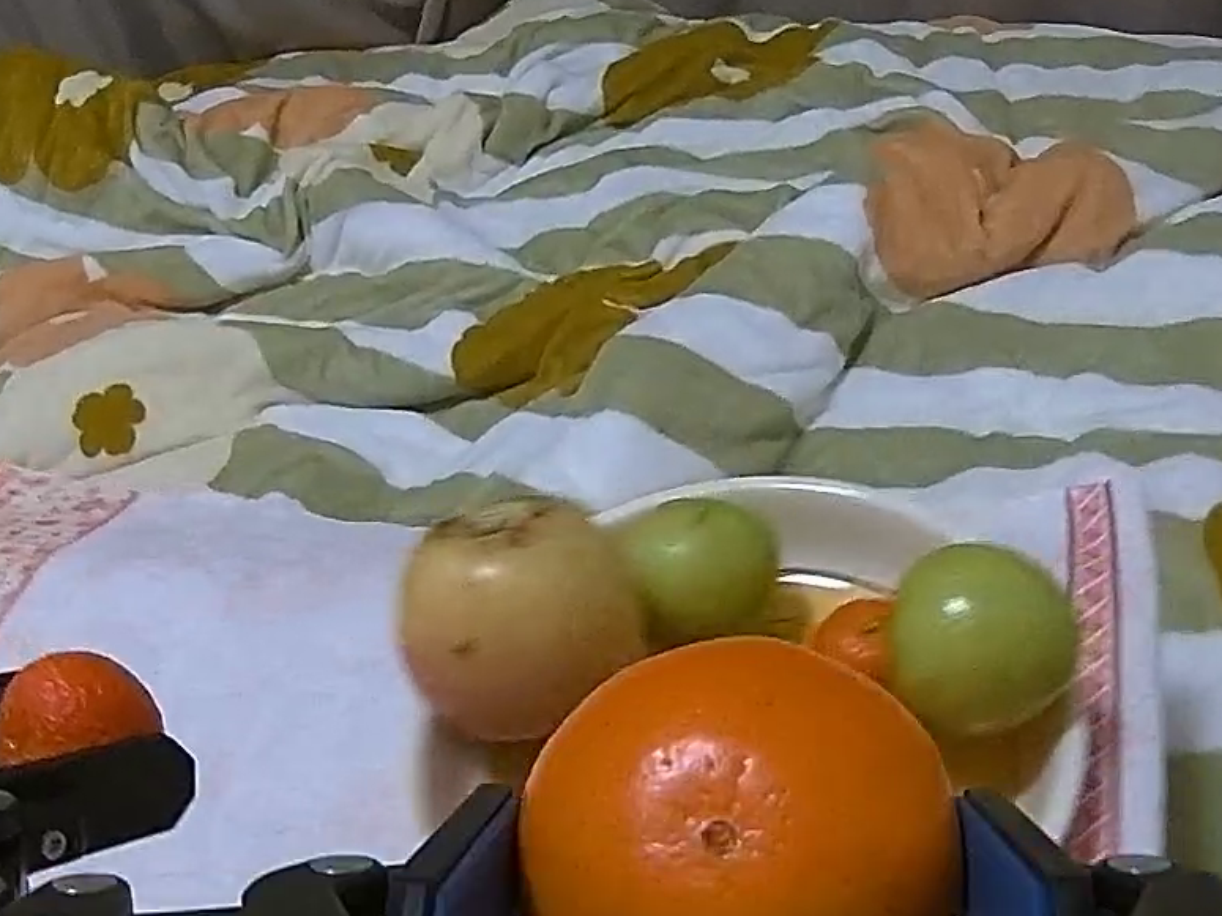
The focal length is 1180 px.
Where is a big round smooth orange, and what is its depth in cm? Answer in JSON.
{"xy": [740, 858], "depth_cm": 11.8}
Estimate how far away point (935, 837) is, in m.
0.13
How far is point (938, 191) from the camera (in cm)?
87.1
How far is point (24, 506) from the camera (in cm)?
54.1
